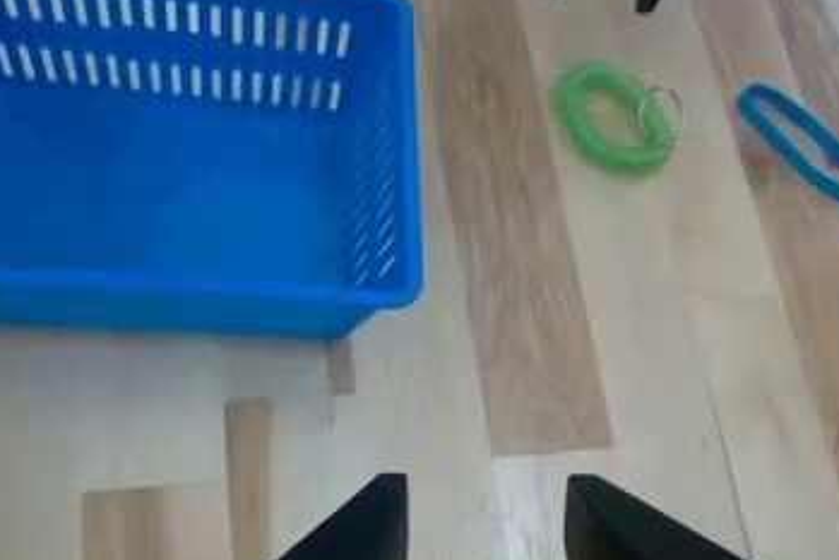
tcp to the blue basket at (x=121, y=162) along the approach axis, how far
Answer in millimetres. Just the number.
189
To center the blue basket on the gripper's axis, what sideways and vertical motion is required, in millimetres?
left 116, up 28
